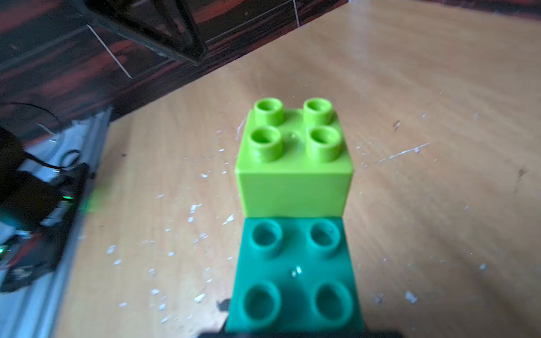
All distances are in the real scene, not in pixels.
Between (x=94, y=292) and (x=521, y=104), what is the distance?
50.3 cm

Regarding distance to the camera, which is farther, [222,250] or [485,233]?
[222,250]

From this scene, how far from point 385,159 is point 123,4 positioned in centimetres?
25.4

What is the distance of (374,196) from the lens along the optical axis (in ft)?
0.69

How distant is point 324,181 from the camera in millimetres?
61

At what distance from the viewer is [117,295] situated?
0.24m

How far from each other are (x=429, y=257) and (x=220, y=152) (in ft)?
0.92

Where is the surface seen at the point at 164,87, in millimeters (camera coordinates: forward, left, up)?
(630, 289, 209)

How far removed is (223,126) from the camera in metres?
0.38

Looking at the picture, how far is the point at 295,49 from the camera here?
486mm

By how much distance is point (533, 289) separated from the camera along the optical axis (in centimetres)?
13.1

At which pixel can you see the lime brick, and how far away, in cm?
(294, 165), 6.2 cm

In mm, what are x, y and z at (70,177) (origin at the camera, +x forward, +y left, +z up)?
(402, 338, -14)

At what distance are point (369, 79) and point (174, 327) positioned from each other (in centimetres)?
37.6

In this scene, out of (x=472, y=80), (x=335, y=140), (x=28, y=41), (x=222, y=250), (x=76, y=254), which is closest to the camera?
(x=335, y=140)

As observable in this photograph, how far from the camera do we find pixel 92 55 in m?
0.55

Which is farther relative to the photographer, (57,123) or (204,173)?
(57,123)

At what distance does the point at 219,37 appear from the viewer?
0.61 m

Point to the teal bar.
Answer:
(295, 274)
